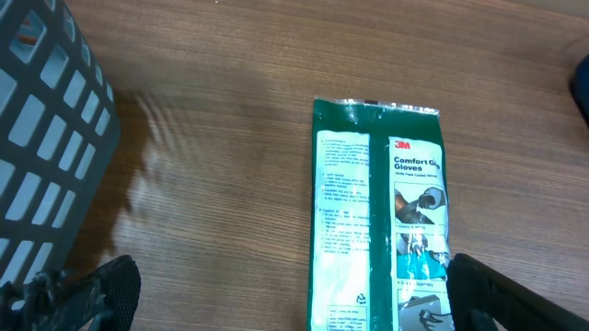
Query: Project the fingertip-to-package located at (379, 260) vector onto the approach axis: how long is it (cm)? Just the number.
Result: 12.4
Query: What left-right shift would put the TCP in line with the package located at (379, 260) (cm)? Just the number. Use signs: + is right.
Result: 7.3
